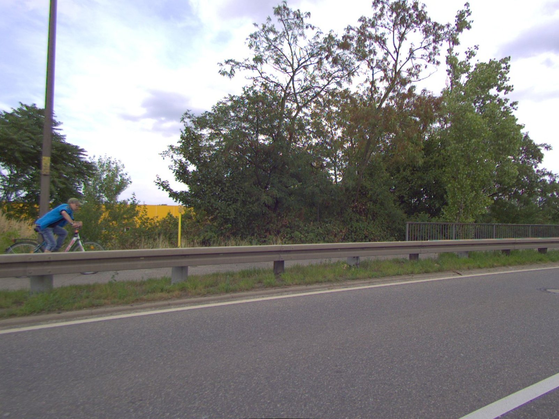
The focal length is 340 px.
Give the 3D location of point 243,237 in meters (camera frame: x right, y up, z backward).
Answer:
(-1.19, -0.88, -11.40)

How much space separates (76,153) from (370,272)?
496 inches

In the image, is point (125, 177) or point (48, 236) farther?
point (125, 177)

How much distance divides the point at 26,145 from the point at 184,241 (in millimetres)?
6926

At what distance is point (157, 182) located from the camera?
998cm

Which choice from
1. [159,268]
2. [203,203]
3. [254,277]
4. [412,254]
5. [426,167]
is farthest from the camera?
[426,167]

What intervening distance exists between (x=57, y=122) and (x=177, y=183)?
7.08 m

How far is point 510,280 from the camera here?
25.4 feet

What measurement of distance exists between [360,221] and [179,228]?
6.78 metres

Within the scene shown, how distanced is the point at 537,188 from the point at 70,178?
2427 centimetres

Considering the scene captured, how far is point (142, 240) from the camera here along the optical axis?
10474mm

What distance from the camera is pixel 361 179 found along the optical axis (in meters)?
14.0

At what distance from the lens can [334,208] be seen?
13316mm

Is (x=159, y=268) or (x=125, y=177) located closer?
(x=159, y=268)

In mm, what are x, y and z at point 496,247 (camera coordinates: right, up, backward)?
(6443, -1077, -10161)

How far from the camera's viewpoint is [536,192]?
68.5ft

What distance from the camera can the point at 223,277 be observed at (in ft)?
22.4

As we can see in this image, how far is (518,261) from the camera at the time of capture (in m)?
9.91

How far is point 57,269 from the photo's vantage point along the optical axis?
16.3ft

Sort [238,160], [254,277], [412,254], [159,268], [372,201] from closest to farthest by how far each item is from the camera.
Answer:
1. [159,268]
2. [254,277]
3. [412,254]
4. [238,160]
5. [372,201]

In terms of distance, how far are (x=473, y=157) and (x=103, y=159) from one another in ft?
66.7

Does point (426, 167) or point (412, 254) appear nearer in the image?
point (412, 254)

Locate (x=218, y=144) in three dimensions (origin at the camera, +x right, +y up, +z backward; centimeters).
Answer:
(-201, 205, -1134)
